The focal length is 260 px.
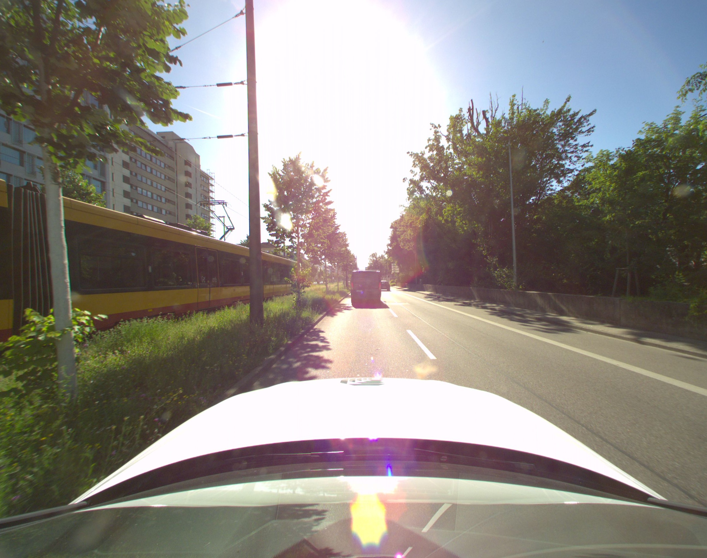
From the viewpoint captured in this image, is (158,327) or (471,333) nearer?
(158,327)

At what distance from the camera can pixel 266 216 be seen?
12.4m

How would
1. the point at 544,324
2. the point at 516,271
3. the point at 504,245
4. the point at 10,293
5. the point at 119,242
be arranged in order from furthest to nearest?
the point at 504,245, the point at 516,271, the point at 544,324, the point at 119,242, the point at 10,293

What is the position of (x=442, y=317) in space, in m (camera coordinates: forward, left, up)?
(10.48, -3.32, -1.58)

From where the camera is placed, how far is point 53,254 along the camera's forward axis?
2.85 metres

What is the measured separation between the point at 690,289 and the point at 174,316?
1580 cm

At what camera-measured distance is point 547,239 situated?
1660 centimetres

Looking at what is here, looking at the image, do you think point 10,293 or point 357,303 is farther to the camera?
point 357,303

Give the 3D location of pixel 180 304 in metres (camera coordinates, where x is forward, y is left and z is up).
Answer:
(9.01, 6.06, -0.90)

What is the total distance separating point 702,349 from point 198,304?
13.6 meters

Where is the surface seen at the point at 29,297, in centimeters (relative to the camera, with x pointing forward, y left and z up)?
(487, 606, -36)

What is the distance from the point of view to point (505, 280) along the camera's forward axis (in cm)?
1535

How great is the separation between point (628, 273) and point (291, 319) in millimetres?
12283

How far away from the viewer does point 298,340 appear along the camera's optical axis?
6.64m

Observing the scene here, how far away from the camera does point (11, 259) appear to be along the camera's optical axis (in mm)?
4742

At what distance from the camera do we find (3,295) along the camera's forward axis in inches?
181

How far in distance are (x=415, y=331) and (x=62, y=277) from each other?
23.0ft

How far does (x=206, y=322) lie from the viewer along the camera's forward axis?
8.33m

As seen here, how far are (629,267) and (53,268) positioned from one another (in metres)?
14.8

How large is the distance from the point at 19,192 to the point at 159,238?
329cm

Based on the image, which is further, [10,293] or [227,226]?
[227,226]

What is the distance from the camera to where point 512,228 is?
1631cm

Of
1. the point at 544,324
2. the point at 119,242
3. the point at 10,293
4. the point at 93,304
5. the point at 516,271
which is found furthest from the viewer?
the point at 516,271
